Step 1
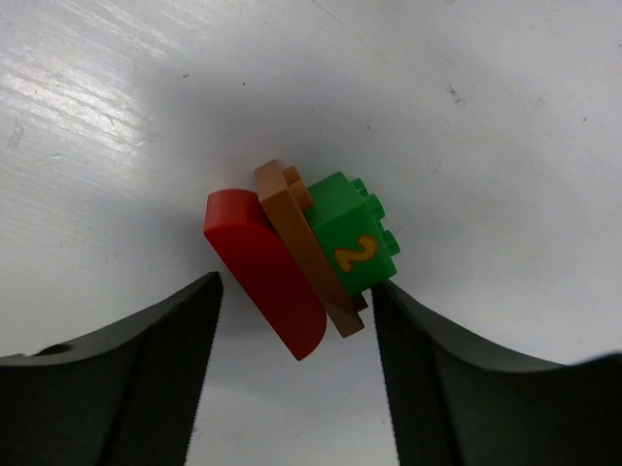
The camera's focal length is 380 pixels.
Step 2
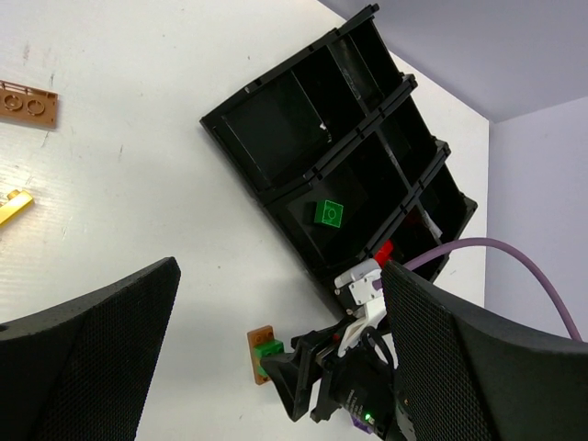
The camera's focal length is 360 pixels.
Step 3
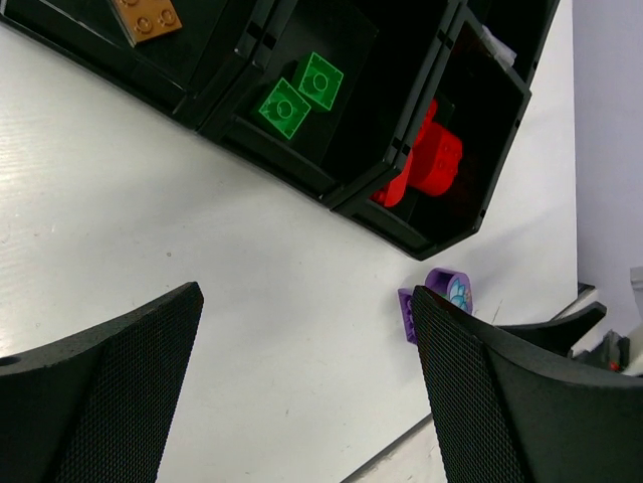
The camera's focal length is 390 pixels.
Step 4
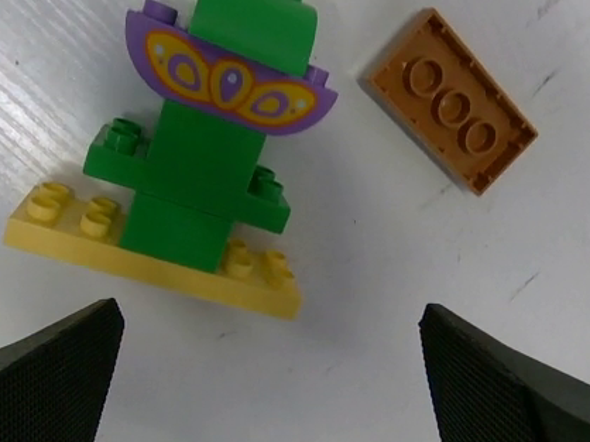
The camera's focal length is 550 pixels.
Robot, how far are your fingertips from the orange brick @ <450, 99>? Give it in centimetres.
approx. 10.6 centimetres

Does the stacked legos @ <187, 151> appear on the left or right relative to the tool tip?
left

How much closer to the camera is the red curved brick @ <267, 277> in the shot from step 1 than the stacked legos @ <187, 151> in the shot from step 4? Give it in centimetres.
4.0 centimetres

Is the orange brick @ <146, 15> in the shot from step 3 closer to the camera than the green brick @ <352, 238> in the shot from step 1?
no

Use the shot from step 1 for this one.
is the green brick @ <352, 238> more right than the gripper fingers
yes

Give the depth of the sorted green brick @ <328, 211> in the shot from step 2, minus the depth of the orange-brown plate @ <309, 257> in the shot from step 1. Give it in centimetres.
36.7 centimetres

